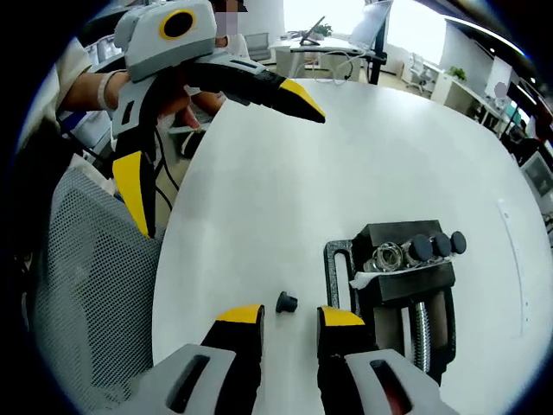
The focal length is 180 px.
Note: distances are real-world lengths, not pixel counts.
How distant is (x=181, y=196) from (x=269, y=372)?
0.722ft

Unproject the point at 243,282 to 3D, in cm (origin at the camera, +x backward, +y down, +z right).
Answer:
(-15.3, 5.7, -3.8)

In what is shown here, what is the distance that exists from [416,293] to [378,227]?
0.059 metres

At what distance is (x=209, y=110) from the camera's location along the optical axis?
0.645m

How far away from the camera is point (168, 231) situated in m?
0.185

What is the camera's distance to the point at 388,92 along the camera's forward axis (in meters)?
0.381

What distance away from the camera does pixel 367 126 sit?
0.885ft

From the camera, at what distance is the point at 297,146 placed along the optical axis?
24.3 centimetres

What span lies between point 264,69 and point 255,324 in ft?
0.618

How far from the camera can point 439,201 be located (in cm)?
18.2

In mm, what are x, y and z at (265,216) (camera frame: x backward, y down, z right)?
(-187, -2, -21)

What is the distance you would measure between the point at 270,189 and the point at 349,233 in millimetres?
98

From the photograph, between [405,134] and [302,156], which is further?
[405,134]

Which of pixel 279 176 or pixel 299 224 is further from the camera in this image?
pixel 279 176

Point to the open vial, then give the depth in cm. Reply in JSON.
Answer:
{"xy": [386, 256], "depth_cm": 11.0}

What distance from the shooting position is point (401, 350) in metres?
0.089

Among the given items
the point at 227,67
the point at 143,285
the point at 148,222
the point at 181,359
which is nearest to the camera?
the point at 181,359

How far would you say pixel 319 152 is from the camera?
234 millimetres
